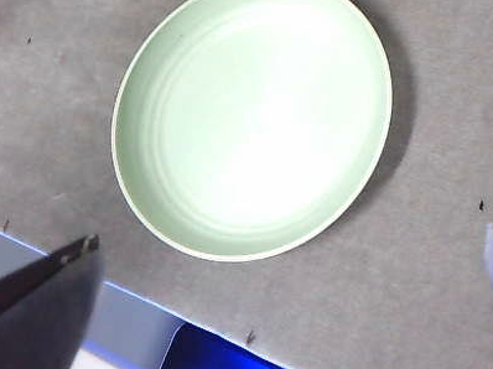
Q1. How far ahead along the tool axis is the plate @ [253, 113] from the TCP? Measure in m.
A1. 0.25 m.

Q2. In which direction and by how much should the end effector translate sideways to align with the plate @ [253, 113]? Measure in m.
A2. 0.03 m left.

